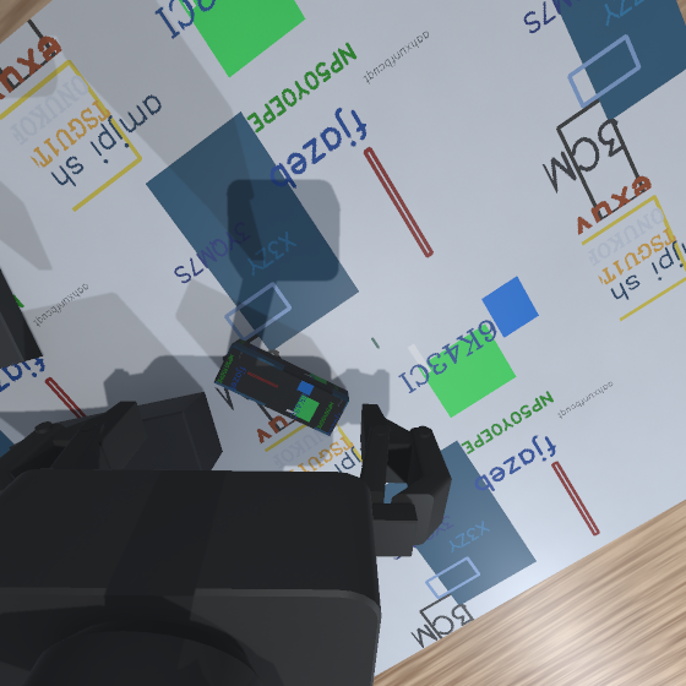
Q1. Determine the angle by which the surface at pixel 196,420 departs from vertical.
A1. 0 degrees

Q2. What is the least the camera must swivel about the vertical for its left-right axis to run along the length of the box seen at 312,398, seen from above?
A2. 27 degrees

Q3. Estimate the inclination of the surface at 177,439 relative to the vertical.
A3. 90 degrees

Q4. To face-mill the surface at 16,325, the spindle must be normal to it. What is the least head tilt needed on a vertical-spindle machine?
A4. 90 degrees

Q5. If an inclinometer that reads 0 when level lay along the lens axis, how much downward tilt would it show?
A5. 79 degrees

